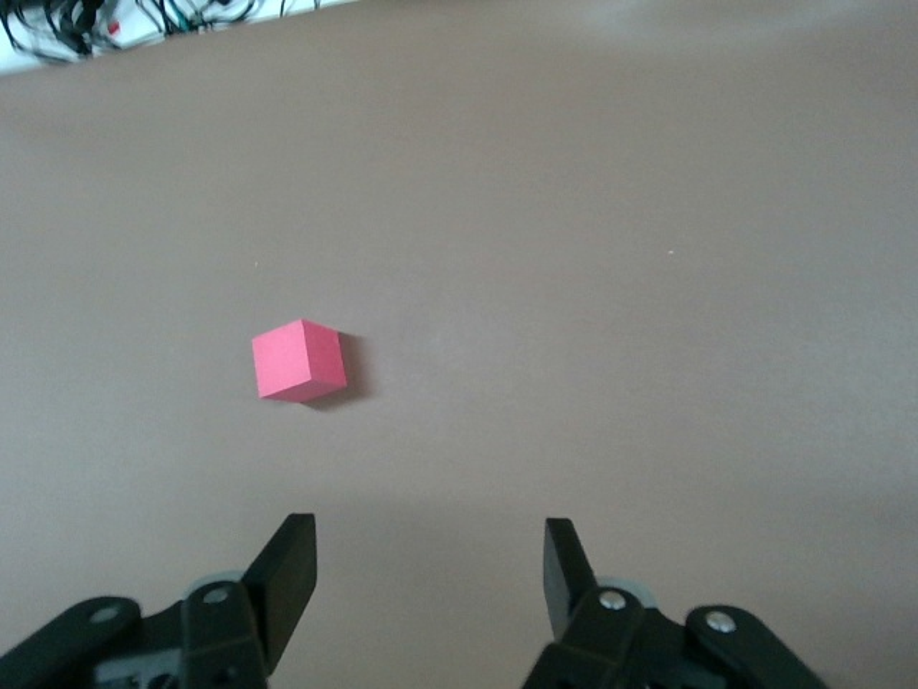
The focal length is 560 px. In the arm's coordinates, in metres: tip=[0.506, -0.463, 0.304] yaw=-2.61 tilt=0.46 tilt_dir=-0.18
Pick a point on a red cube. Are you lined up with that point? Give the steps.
Red cube: at (300, 361)
Where the gripper would land: (586, 498)
Gap right in the image: about -0.238 m
Gap up in the image: about 0.122 m
Image right, in the arm's axes = (cos(yaw), sin(yaw)) = (cos(-2.61), sin(-2.61)) = (-0.862, -0.507)
Image up, in the arm's axes = (-sin(yaw), cos(yaw)) = (0.507, -0.862)
Move = gap right * image right + gap up * image up = -0.238 * (-0.862, -0.507) + 0.122 * (0.507, -0.862) = (0.267, 0.016) m
Target = tip + move = (0.506, -0.463) + (0.267, 0.016) = (0.773, -0.447) m
Length of the move = sqrt(0.267^2 + 0.016^2) = 0.267 m
Lined up (within 0.02 m)? 0.267 >= 0.02, so no
